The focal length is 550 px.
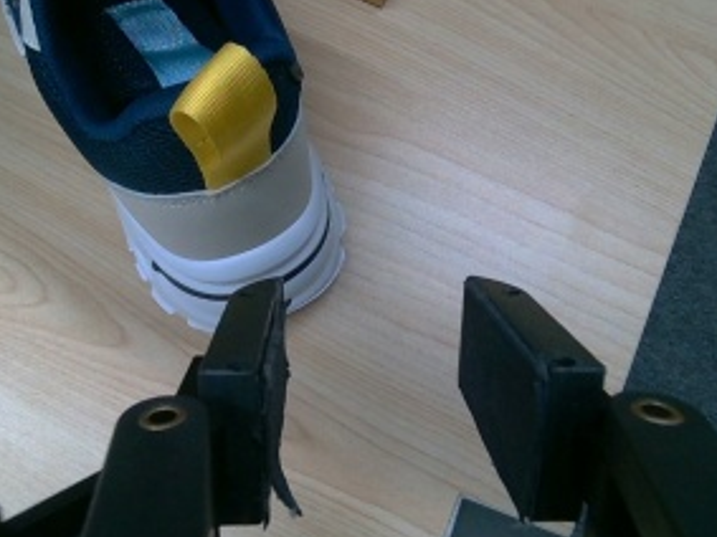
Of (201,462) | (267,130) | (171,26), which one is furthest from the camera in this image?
(171,26)

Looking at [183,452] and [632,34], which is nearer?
[183,452]

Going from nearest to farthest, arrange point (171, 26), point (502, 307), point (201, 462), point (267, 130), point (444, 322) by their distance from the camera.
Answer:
point (201, 462) < point (502, 307) < point (267, 130) < point (171, 26) < point (444, 322)

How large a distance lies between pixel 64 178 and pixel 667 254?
25.5 cm

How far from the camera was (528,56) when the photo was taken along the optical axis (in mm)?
260

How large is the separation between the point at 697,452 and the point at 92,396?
0.198 m

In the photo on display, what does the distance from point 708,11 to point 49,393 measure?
340mm

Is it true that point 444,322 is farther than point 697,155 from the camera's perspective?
No

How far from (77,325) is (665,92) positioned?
27.5cm

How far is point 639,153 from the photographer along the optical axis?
25.0cm

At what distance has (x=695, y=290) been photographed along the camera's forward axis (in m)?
0.922

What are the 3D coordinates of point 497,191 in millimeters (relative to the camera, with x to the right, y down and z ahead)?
(59, -33, 239)

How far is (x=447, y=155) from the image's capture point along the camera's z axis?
0.242 m

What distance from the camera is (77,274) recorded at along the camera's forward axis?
214 mm

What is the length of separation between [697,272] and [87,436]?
98.5 centimetres

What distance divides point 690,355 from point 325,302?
0.869m

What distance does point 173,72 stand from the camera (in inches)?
6.84

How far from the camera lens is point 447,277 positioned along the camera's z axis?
227 millimetres

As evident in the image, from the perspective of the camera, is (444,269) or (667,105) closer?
(444,269)

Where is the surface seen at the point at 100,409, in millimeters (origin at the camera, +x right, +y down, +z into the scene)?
(-97, 53, 201)

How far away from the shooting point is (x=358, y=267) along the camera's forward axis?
225 mm

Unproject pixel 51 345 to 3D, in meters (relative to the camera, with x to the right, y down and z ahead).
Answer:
(-0.119, 0.030, 0.206)

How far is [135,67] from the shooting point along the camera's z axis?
0.576 ft
